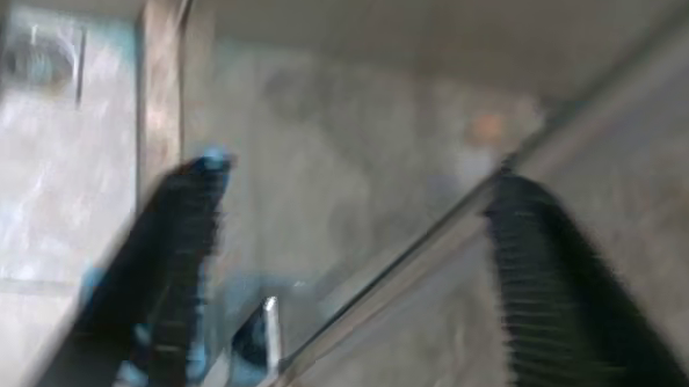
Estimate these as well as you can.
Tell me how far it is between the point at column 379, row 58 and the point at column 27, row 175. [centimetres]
43
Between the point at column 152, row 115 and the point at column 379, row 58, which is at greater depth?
point at column 379, row 58
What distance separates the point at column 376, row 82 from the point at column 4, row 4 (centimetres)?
43
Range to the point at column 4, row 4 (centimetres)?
80
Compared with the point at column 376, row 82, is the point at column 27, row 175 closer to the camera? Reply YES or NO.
YES
